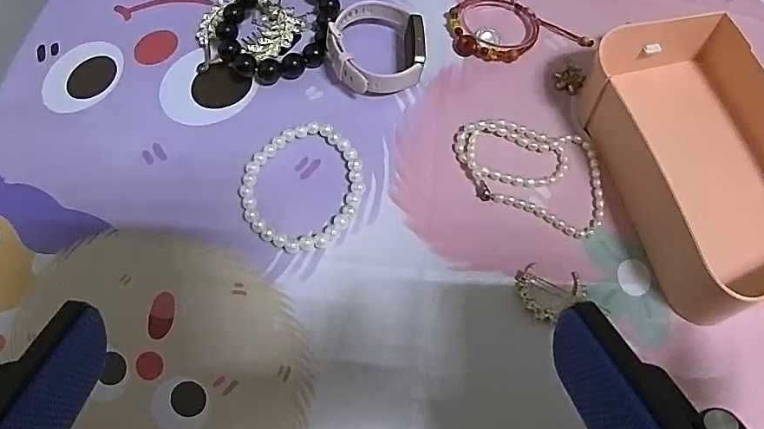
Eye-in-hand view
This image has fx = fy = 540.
Input: Moving sideways, through which edge could the peach tray at (734, 204) leave the frame only after the longer trip: right or left?
Output: left
Input: Would the peach tray at (734, 204) mostly fit inside a crop of the image's right half?
Output: yes
